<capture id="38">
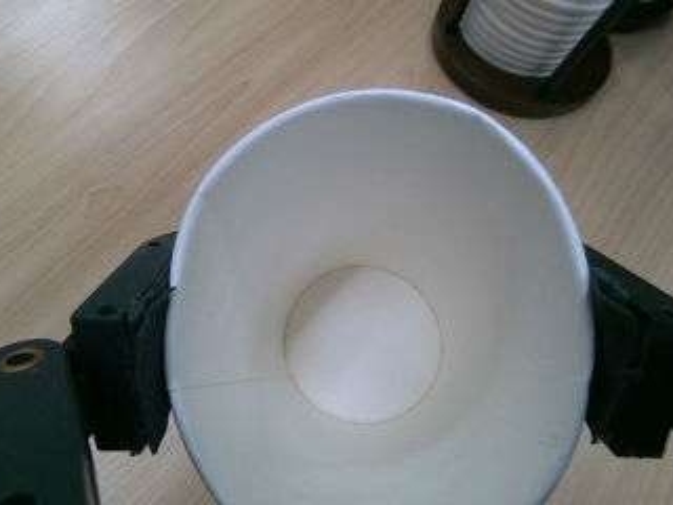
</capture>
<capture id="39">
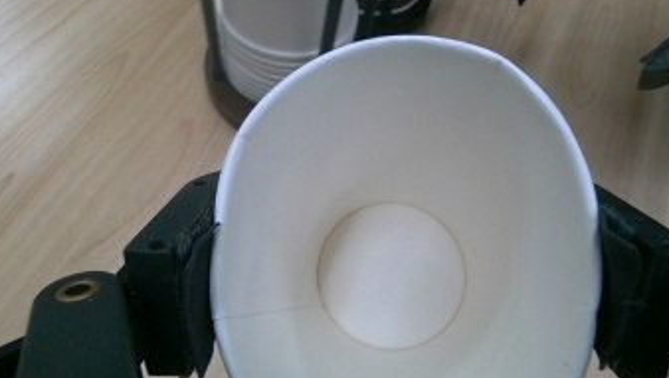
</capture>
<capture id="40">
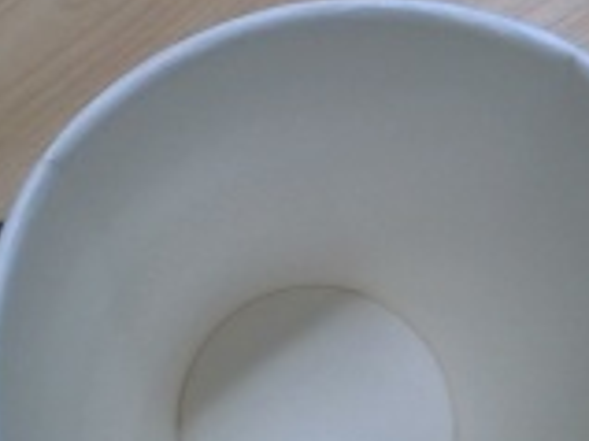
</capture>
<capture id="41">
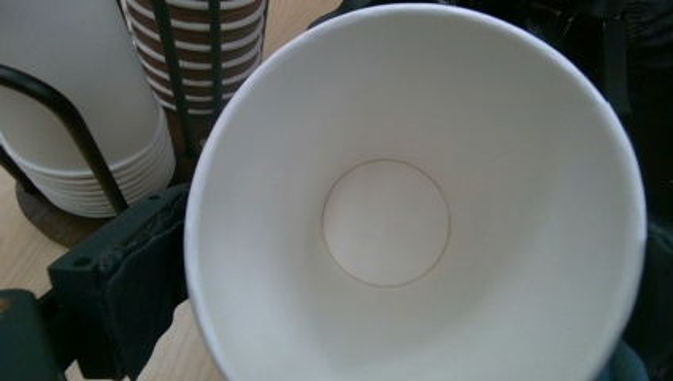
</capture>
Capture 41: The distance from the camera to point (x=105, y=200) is 19 centimeters.
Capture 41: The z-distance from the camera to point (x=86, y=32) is 13 centimeters.
